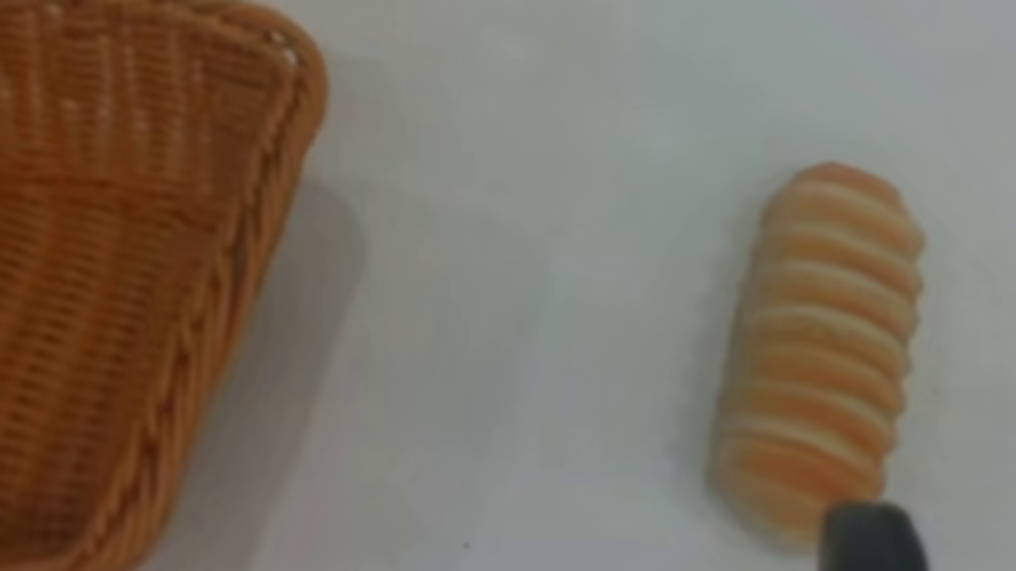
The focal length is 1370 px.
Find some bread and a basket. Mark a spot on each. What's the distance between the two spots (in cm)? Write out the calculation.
Bread: at (813, 398), depth ≈ 44.4 cm
Basket: at (125, 120), depth ≈ 47.1 cm
Offset across the image ≈ 24.9 cm
Depth offset = 47.1 - 44.4 = 2.7 cm
Total distance = √(offset across the image² + depth offset²) = √(24.9² + 2.7²) = 25.0 cm
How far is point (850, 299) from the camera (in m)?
0.47
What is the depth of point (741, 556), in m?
0.46
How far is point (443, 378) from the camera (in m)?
0.48
